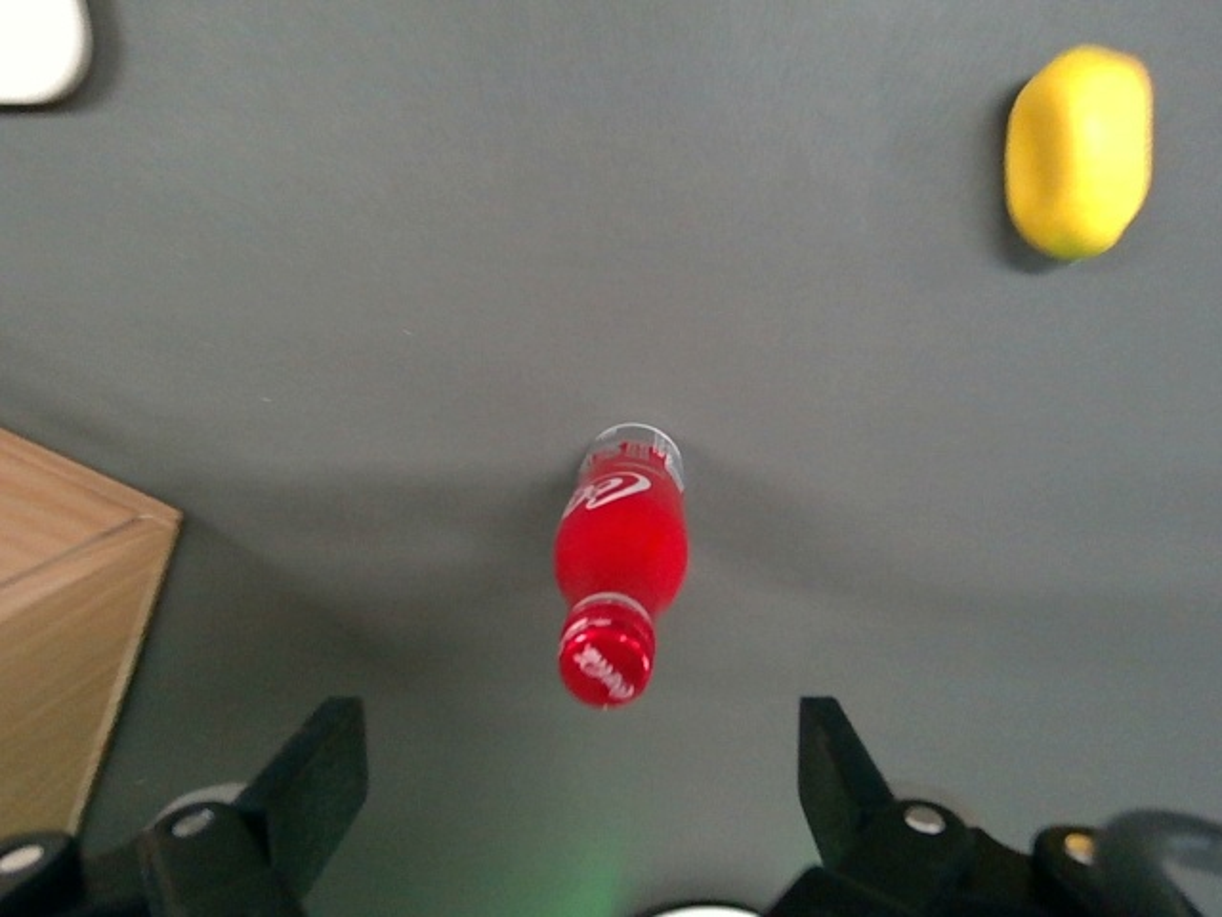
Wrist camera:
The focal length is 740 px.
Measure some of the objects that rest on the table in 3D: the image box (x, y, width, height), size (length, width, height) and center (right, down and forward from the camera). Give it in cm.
- red coca-cola bottle: [554, 424, 133, 283]; [4.6, 3.5, 19.5]; [0.6, 2.4, 29.3] cm
- yellow lemon: [1004, 46, 149, 214]; [8.1, 4.6, 4.4]; [19.9, -13.0, 31.5] cm

